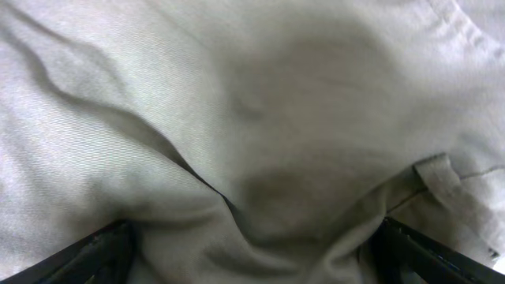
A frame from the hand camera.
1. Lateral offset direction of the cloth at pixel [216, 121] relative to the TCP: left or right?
left
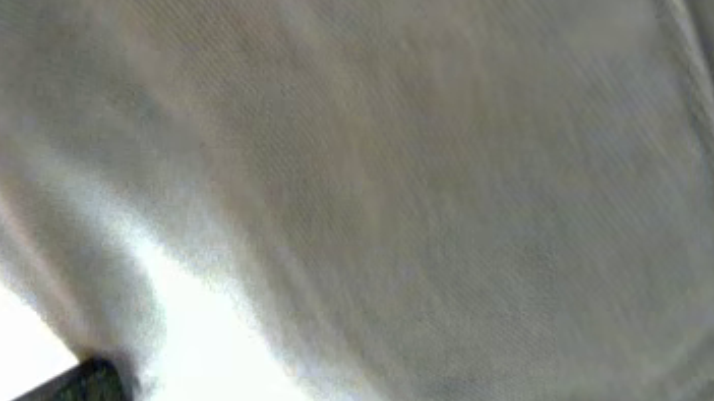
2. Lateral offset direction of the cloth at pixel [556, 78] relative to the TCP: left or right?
right
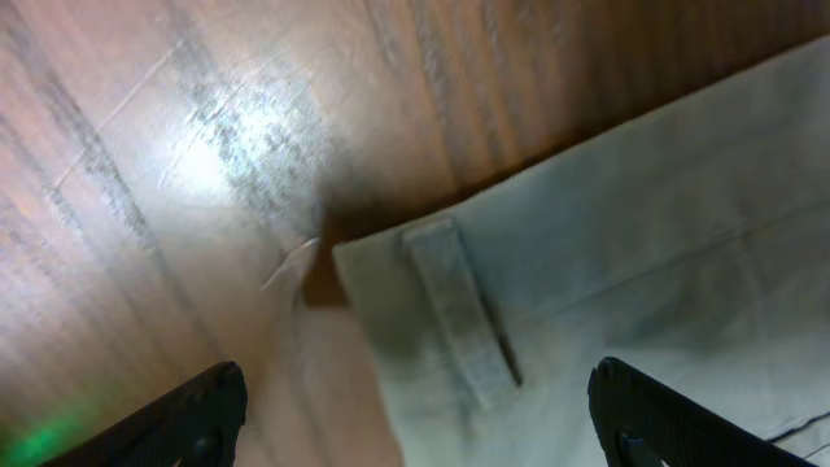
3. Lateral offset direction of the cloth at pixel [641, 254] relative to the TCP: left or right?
right
